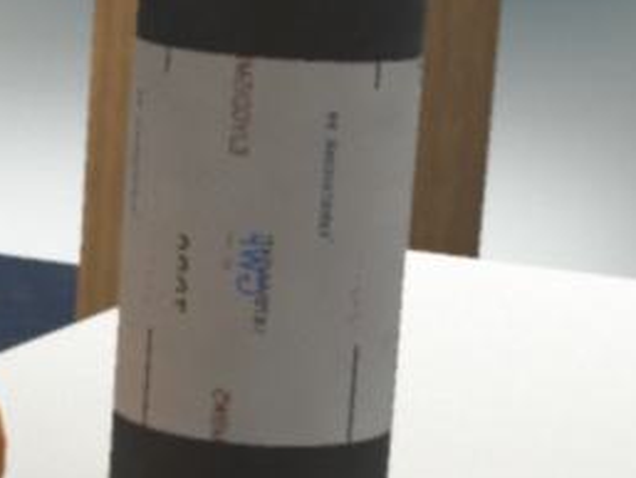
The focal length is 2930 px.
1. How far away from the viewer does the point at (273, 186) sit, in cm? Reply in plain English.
85.9 cm from the camera.
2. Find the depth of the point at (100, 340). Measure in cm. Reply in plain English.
Depth: 120.1 cm.
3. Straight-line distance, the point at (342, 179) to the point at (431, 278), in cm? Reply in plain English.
Roughly 54.1 cm in a straight line.
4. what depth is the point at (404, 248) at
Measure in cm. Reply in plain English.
That's 89.5 cm.
